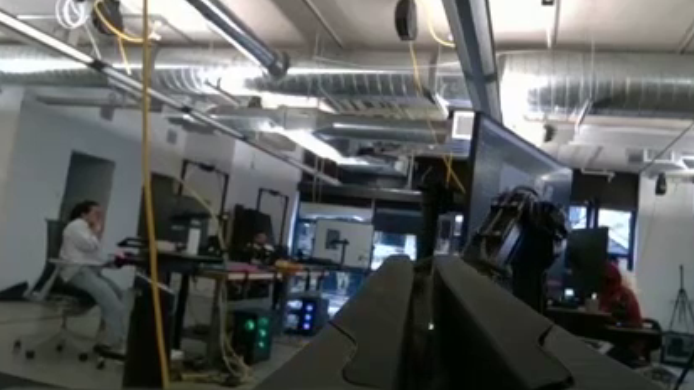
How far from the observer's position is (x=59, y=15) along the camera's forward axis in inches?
176.33

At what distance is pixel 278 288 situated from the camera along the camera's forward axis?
5.808 m

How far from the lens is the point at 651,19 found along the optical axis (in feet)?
11.730

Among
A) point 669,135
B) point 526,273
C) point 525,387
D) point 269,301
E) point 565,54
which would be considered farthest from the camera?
point 269,301

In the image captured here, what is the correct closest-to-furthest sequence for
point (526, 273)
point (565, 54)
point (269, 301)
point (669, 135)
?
point (526, 273)
point (565, 54)
point (669, 135)
point (269, 301)

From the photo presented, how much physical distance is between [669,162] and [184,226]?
4769 mm

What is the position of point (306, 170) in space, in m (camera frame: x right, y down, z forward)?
(-0.415, -0.256, 5.766)

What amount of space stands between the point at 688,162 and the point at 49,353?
6176mm

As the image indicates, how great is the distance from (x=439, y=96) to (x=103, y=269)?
3.187 m

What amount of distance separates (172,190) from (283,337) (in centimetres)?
193.7

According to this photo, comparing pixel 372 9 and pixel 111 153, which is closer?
pixel 372 9

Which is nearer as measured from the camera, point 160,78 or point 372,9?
point 372,9

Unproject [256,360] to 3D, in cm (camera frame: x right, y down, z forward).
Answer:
(-88.8, 163.5, 542.1)

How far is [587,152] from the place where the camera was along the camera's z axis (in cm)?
530.7

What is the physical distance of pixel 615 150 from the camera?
523.7cm

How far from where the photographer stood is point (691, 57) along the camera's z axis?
383.7 centimetres

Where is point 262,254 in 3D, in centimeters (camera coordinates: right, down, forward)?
(-85.2, 61.2, 564.1)

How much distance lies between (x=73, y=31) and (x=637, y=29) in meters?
4.552

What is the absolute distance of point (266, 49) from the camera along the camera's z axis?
14.697ft

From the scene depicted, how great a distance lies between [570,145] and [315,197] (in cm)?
266.2

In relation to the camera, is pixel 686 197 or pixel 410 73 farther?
pixel 686 197

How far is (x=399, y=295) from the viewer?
0.085 m

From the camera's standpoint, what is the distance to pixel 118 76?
5.140 m
